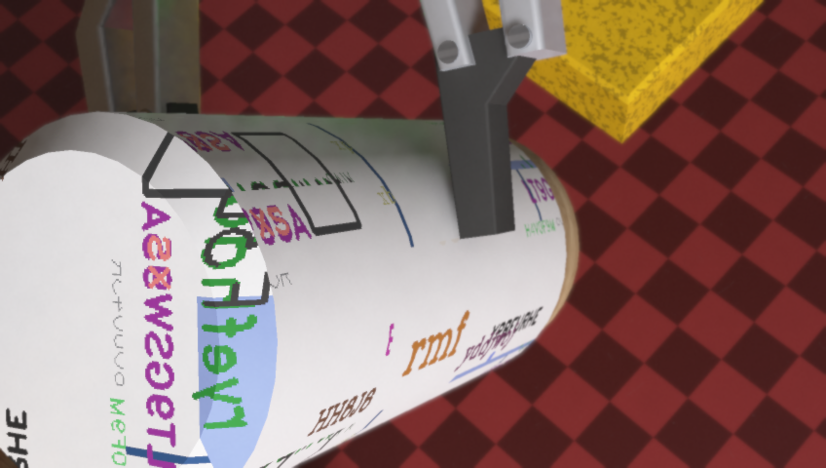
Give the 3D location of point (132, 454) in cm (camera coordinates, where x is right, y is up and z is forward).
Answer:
(-4.3, -3.4, 16.5)

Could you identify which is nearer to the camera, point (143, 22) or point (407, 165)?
point (407, 165)

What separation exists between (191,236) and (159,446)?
3.3cm

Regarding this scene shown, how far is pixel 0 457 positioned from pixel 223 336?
0.10 m

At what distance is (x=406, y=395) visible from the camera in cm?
21.1

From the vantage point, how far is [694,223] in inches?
48.26

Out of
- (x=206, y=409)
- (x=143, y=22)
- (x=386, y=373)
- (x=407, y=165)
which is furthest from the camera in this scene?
(x=143, y=22)

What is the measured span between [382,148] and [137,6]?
7.4 cm

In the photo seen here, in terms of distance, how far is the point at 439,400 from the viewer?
45.53 inches

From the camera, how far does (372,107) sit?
4.389ft

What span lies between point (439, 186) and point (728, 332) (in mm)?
1009

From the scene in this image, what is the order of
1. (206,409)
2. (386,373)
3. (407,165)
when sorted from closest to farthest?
(206,409) → (386,373) → (407,165)

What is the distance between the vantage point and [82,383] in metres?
0.17

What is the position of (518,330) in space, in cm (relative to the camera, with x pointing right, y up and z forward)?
(2.5, -2.3, 25.4)

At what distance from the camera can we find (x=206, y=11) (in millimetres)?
1432

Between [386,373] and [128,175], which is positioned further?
[386,373]

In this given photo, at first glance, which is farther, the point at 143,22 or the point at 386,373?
the point at 143,22

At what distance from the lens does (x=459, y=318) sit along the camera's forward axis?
0.22 metres

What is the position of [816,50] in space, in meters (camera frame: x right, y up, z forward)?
(0.498, 0.226, 1.319)

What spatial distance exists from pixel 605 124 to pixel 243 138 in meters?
0.25

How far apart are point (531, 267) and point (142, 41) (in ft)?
0.34

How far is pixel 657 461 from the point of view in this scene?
1106mm

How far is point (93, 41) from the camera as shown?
9.96 inches
